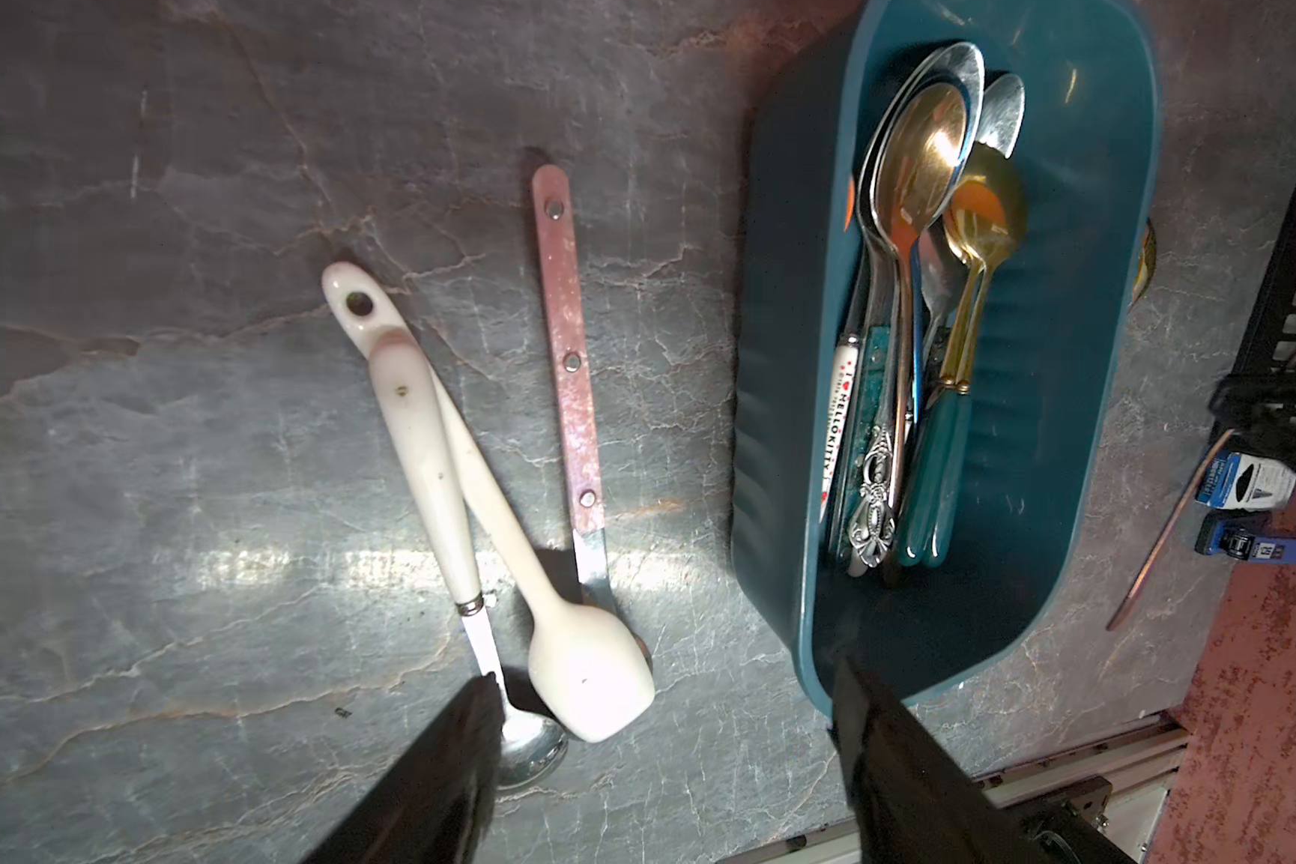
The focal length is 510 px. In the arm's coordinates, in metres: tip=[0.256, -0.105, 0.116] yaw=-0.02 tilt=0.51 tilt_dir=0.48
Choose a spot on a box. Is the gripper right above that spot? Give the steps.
Box: pixel (768, 401)
Spot straight below the gripper: (546, 496)
Gap right in the image ≈ 0.071 m
Gap up in the image ≈ 0.033 m
Image right, in the arm's axes = (cos(yaw), sin(yaw)) = (cos(-0.02), sin(-0.02)) = (1.000, -0.020)
Image up, in the arm's axes = (-sin(yaw), cos(yaw)) = (0.020, 1.000)
Move = gap right × image right + gap up × image up = 0.071 × (1.000, -0.020) + 0.033 × (0.020, 1.000) = (0.072, 0.032) m
Goal = tip + move = (0.256, -0.105) + (0.072, 0.032) = (0.328, -0.073) m
Distance to move = √(0.072² + 0.032²) = 0.079 m
Lined up (within 0.02 m)? 0.079 ≥ 0.02, so no
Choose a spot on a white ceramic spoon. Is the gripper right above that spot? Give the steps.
White ceramic spoon: pixel (589, 665)
Spot straight below the gripper: (546, 496)
Gap right in the image ≈ 0.006 m
Gap up in the image ≈ -0.051 m
Image right, in the arm's axes = (cos(yaw), sin(yaw)) = (cos(-0.02), sin(-0.02)) = (1.000, -0.020)
Image up, in the arm's axes = (-sin(yaw), cos(yaw)) = (0.020, 1.000)
Move = gap right × image right + gap up × image up = 0.006 × (1.000, -0.020) + (-0.051) × (0.020, 1.000) = (0.005, -0.051) m
Goal = tip + move = (0.256, -0.105) + (0.005, -0.051) = (0.261, -0.156) m
Distance to move = √(0.005² + (-0.051)²) = 0.051 m
Lined up (within 0.02 m)? 0.051 ≥ 0.02, so no
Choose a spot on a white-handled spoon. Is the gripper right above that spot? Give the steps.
White-handled spoon: pixel (418, 401)
Spot straight below the gripper: (546, 496)
Gap right in the image ≈ -0.038 m
Gap up in the image ≈ 0.040 m
Image right, in the arm's axes = (cos(yaw), sin(yaw)) = (cos(-0.02), sin(-0.02)) = (1.000, -0.020)
Image up, in the arm's axes = (-sin(yaw), cos(yaw)) = (0.020, 1.000)
Move = gap right × image right + gap up × image up = -0.038 × (1.000, -0.020) + 0.040 × (0.020, 1.000) = (-0.037, 0.041) m
Goal = tip + move = (0.256, -0.105) + (-0.037, 0.041) = (0.219, -0.064) m
Distance to move = √((-0.037)² + 0.041²) = 0.055 m
Lined up (within 0.02 m)? 0.055 ≥ 0.02, so no
